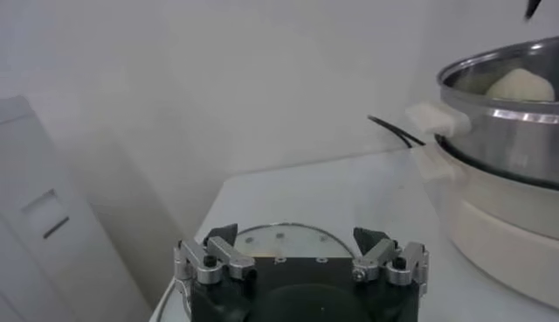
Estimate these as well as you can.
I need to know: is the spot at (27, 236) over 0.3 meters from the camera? yes
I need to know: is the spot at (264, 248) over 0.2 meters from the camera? yes
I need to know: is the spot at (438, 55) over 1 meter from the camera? no
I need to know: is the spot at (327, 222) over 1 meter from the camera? no
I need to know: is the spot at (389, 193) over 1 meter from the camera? no
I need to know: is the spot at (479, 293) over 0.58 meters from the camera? no
